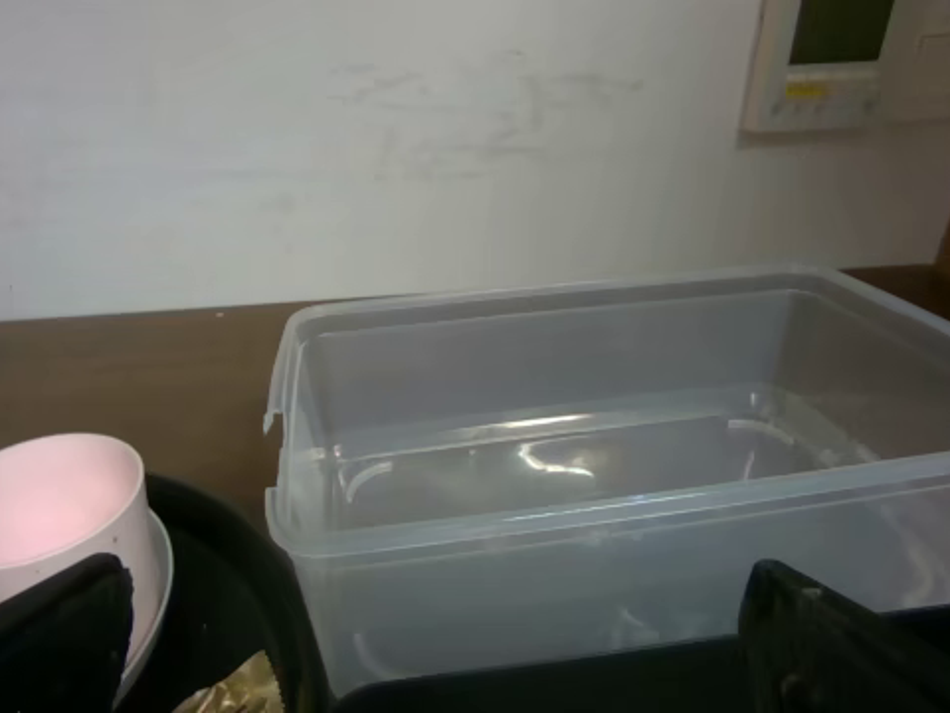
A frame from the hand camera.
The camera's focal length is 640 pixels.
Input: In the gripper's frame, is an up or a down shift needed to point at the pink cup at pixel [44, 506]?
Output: Move the gripper down.
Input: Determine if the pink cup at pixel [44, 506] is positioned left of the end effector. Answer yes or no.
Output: Yes.
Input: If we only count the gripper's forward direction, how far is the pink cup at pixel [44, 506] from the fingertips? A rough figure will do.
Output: Something like 14 cm.
